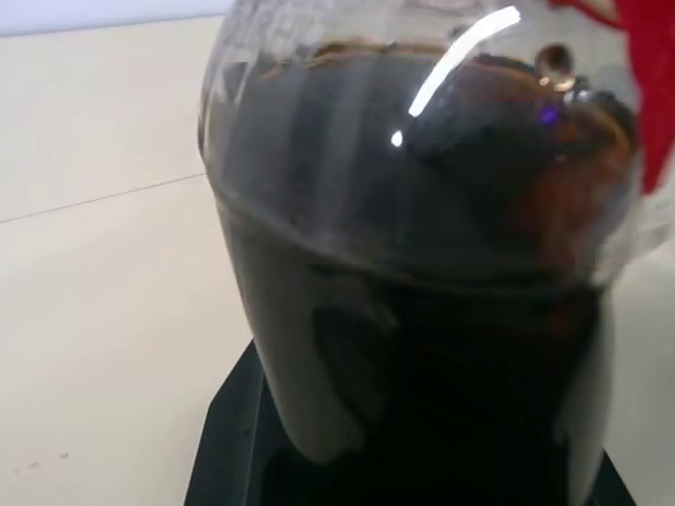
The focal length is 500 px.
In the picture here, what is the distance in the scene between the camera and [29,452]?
0.13m

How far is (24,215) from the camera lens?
228 millimetres

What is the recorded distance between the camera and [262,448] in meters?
0.06

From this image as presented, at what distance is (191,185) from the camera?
0.828 ft

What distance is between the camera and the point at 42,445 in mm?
134

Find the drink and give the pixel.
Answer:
(435,319)

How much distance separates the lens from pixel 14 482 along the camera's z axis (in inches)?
4.93

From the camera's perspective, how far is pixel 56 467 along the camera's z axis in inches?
5.06
